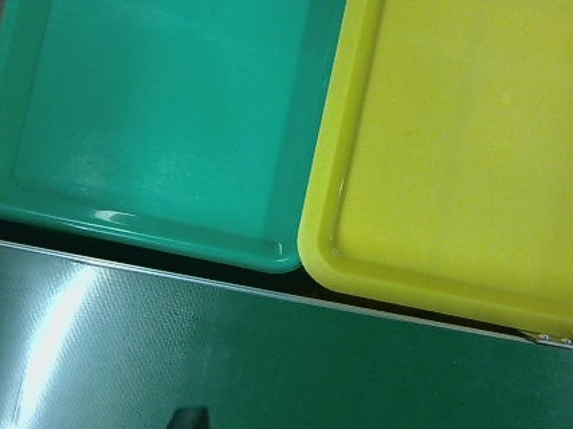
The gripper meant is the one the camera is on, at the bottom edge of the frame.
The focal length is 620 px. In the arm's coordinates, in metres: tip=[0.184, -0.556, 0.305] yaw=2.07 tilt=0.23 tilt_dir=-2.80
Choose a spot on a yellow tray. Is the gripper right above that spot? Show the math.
Yellow tray: pixel (507, 113)
Going straight down, the gripper lands at: (357, 326)
Error right in the image ≈ 0.119 m
Error up in the image ≈ 0.150 m
Image right, in the arm's axes = (cos(yaw), sin(yaw)) = (cos(2.07), sin(2.07)) = (-0.479, 0.878)
Image up, in the arm's axes = (-sin(yaw), cos(yaw)) = (-0.878, -0.479)
Move = error right × image right + error up × image up = 0.119 × (-0.479, 0.878) + 0.150 × (-0.878, -0.479) = (-0.189, 0.033) m
Goal = tip + move = (0.184, -0.556) + (-0.189, 0.033) = (-0.005, -0.523) m
Length of the move = √((-0.189)² + 0.033²) = 0.192 m
Lined up (within 0.02 m)? 0.192 ≥ 0.02, so no
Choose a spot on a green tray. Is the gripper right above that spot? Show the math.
Green tray: pixel (160, 59)
Going straight down, the gripper lands at: (357, 326)
Error right in the image ≈ -0.140 m
Error up in the image ≈ 0.194 m
Image right, in the arm's axes = (cos(yaw), sin(yaw)) = (cos(2.07), sin(2.07)) = (-0.479, 0.878)
Image up, in the arm's axes = (-sin(yaw), cos(yaw)) = (-0.878, -0.479)
Move = error right × image right + error up × image up = -0.140 × (-0.479, 0.878) + 0.194 × (-0.878, -0.479) = (-0.103, -0.216) m
Goal = tip + move = (0.184, -0.556) + (-0.103, -0.216) = (0.081, -0.772) m
Length of the move = √((-0.103)² + (-0.216)²) = 0.239 m
Lined up (within 0.02 m)? 0.239 ≥ 0.02, so no
